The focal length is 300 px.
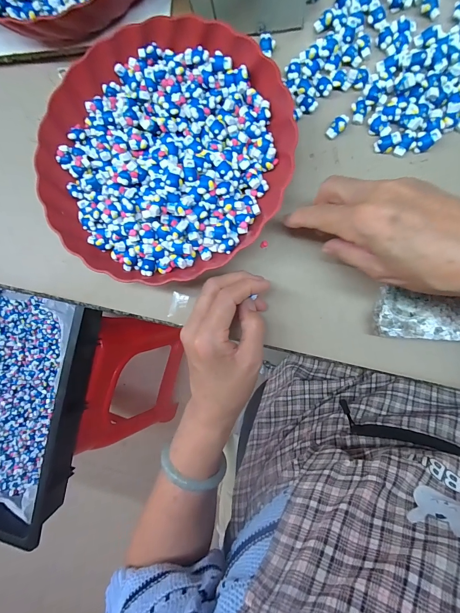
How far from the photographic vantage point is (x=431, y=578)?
16.2 centimetres

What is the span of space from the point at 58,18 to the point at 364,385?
509 mm

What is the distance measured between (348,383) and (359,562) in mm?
236

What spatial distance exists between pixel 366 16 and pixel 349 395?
0.399 m

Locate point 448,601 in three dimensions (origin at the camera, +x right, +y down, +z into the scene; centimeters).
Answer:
(11.3, 15.2, 15.6)

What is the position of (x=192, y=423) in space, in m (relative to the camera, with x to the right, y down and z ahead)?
(-0.034, 0.107, 0.278)

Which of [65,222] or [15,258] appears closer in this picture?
[65,222]

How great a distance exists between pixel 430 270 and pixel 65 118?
0.362m

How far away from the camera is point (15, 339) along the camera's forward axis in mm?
604

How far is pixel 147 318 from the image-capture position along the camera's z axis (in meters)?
0.324

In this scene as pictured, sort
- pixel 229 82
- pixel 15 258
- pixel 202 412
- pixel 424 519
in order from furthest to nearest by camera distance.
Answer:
pixel 15 258
pixel 229 82
pixel 202 412
pixel 424 519

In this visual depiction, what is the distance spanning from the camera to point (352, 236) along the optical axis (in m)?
0.207

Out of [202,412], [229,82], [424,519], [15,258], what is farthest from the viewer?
[15,258]

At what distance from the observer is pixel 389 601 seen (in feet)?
0.518

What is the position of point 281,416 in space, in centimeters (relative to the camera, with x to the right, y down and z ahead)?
(6.8, 14.7, 40.5)

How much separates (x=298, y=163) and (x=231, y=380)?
0.732 ft

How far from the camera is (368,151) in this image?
293 mm

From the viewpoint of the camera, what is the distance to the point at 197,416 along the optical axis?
0.273 meters

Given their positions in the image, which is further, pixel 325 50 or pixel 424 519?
pixel 325 50

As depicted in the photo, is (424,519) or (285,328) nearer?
(424,519)

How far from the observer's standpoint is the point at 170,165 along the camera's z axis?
276 mm

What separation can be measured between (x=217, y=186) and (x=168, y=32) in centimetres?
16.0

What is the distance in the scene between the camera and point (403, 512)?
0.197 metres
